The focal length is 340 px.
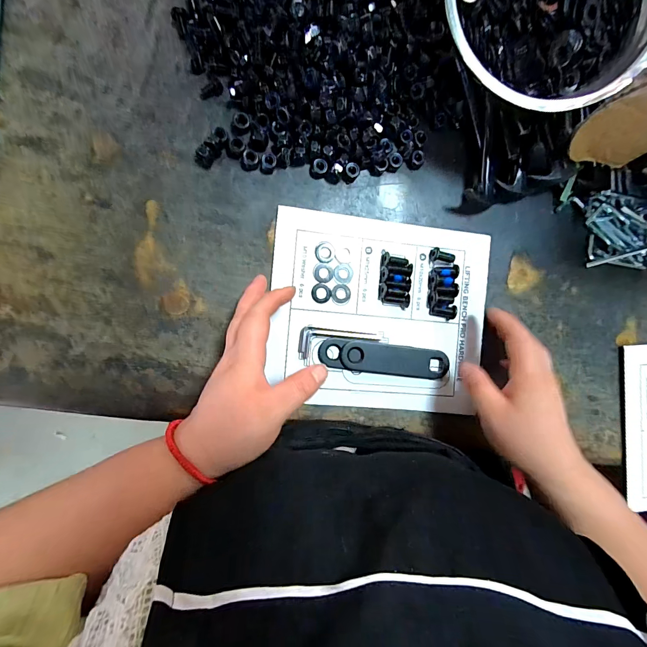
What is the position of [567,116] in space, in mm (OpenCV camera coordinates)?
(256, -218, 353)

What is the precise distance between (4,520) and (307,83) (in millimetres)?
405

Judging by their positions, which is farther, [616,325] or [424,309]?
[616,325]

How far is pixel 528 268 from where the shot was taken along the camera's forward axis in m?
0.372

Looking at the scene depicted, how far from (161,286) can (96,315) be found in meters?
0.063

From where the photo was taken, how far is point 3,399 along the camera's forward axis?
301 millimetres

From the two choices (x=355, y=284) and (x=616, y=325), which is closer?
(x=355, y=284)

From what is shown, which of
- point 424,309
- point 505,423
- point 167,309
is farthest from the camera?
point 424,309

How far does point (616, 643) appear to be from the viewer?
14.7cm

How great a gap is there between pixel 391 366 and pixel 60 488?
0.284 metres

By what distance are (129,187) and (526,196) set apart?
15.84 inches

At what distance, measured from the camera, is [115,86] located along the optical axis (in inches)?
12.11

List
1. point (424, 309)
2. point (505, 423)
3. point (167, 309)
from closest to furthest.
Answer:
point (505, 423), point (167, 309), point (424, 309)

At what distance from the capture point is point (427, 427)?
1.160 feet

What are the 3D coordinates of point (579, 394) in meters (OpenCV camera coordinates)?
(0.292, 0.081, 0.385)

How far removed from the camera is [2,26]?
0.956 feet

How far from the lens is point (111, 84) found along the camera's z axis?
307 millimetres

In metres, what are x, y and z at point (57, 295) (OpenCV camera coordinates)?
(-0.241, -0.026, 0.304)

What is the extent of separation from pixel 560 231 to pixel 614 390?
0.637ft

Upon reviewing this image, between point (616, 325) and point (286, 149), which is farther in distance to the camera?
point (616, 325)

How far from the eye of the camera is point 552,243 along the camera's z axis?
1.232 feet

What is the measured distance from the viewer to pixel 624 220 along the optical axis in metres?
0.371

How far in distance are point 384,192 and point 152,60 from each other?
0.250 meters
